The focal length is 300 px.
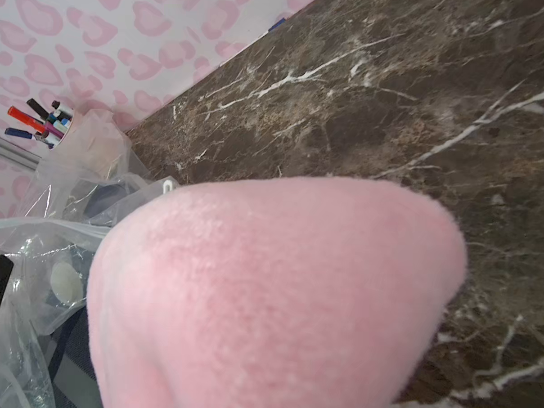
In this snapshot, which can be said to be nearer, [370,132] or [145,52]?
[370,132]

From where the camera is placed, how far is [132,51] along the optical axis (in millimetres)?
533

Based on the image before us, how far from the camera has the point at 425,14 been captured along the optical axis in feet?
1.137

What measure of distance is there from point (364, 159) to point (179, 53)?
0.417 metres

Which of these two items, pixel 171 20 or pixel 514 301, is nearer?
pixel 514 301

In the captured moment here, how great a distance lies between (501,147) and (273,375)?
0.947ft

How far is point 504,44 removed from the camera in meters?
0.292

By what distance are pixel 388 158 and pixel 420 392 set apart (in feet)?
0.598

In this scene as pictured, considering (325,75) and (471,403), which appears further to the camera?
(325,75)

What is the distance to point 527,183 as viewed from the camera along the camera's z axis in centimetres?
24.9

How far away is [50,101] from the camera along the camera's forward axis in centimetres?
61.0

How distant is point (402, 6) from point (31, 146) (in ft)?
2.884

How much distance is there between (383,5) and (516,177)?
0.253m

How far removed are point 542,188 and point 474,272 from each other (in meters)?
0.074

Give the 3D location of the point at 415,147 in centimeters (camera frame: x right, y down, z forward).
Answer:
(13.3, -5.1, 30.1)

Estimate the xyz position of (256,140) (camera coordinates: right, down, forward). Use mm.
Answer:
(-24, -83, 418)

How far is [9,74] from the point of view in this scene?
546 mm

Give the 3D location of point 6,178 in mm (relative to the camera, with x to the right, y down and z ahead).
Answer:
(-696, -61, 707)

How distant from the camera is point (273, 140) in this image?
401 millimetres

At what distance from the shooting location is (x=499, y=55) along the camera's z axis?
0.291 m

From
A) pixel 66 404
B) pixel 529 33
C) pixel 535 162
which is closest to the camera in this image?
pixel 535 162

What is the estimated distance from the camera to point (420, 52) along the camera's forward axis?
13.12 inches

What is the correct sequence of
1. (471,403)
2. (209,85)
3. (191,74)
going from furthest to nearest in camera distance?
(191,74), (209,85), (471,403)
